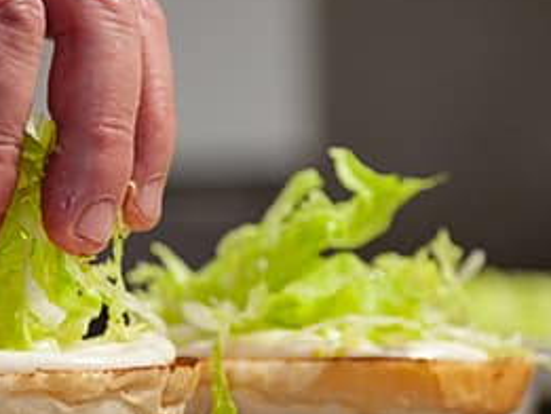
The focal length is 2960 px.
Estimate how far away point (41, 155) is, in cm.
77.0
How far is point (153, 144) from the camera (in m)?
0.78
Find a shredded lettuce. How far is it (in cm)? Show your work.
Location: (317, 279)
Endpoints: (148, 300), (478, 258)
Apparent size = √((478 - 148)² + (300 - 258)²) = 333 px
Real size ≈ 10.0 cm
Distance = focal length × real size / apparent size = 2960 × 10.0 / 333 = 88.9 cm
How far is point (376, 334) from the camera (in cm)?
84.6
